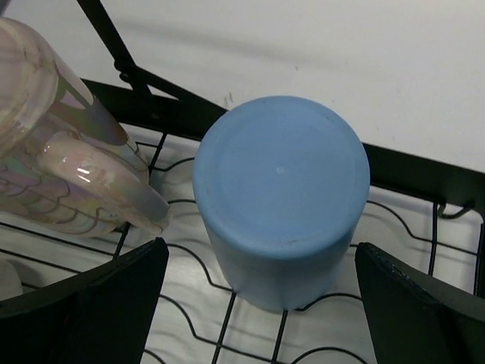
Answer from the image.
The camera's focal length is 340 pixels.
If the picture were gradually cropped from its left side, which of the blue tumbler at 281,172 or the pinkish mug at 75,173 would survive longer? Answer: the blue tumbler
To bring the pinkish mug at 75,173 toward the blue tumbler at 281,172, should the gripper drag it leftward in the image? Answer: no
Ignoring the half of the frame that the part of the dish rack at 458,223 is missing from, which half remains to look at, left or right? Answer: right
